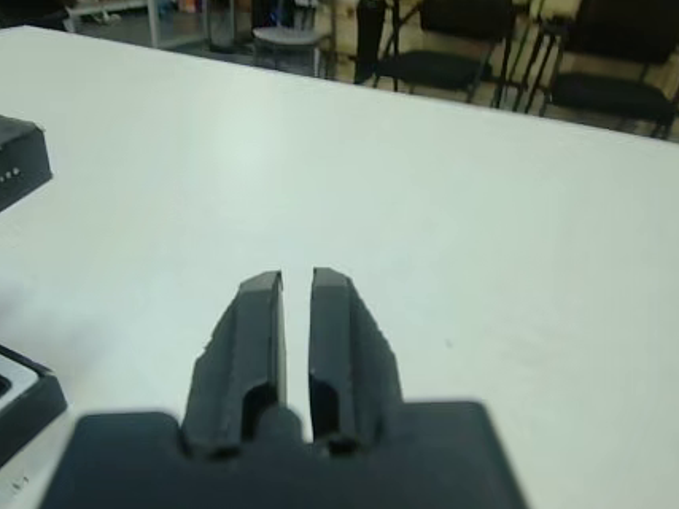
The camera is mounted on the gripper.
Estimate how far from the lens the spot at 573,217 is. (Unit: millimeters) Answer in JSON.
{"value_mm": 369}

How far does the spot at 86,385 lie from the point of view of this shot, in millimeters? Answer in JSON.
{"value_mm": 188}

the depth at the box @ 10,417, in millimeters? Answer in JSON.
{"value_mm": 151}

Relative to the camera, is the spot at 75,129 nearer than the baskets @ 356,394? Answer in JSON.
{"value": null}

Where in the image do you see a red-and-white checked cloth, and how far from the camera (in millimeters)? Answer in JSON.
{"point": null, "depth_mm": null}

